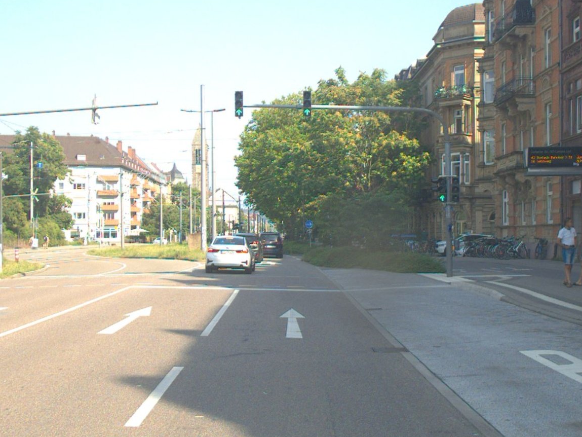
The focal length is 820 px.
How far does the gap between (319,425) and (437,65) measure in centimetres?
6483

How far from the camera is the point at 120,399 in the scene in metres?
7.68

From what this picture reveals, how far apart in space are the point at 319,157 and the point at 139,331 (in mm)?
61442

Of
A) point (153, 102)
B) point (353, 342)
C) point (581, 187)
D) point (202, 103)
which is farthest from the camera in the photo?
point (202, 103)

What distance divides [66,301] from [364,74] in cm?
5802

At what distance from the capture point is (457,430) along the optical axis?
262 inches

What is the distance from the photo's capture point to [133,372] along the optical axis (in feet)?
30.0

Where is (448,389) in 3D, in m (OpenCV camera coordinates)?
(1.61, 1.67, 8.40)

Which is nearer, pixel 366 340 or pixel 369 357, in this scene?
pixel 369 357

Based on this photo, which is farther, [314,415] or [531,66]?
[531,66]

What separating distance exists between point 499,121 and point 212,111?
56.5 ft

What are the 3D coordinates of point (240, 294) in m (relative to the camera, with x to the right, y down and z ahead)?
(-1.27, 1.82, 20.57)

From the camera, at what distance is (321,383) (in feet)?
28.5

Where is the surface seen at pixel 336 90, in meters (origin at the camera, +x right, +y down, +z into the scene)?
(3.70, -10.01, 67.59)

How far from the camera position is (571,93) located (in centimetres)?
3426

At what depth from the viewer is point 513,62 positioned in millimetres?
46918

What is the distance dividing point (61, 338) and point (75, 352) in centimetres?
149

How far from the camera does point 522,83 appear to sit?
44.7m

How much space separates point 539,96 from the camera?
42154 mm

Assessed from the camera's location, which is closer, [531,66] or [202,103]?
[531,66]

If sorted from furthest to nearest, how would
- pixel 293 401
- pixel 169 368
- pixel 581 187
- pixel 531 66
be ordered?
pixel 531 66
pixel 581 187
pixel 169 368
pixel 293 401

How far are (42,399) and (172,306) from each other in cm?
940

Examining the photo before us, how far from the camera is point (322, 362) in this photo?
9966mm
